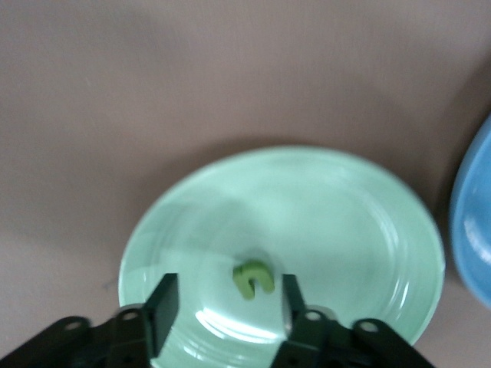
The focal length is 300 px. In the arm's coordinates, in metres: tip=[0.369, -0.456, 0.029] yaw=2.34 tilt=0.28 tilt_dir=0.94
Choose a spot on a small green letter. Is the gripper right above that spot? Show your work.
Small green letter: at (252, 278)
Going straight down, the gripper lands at: (229, 265)
Gap right in the image ≈ 0.016 m
Gap up in the image ≈ -0.012 m
Image right, in the arm's axes = (cos(yaw), sin(yaw)) = (cos(2.34), sin(2.34)) = (-0.696, 0.718)
Image up, in the arm's axes = (-sin(yaw), cos(yaw)) = (-0.718, -0.696)
Move = gap right * image right + gap up * image up = 0.016 * (-0.696, 0.718) + (-0.012) * (-0.718, -0.696) = (-0.003, 0.020) m
New position = tip + move = (0.369, -0.456) + (-0.003, 0.020) = (0.366, -0.436) m
Distance to move = sqrt((-0.003)^2 + 0.020^2) = 0.02022 m
Lined up (within 0.02 m)? 0.02022 >= 0.02, so no
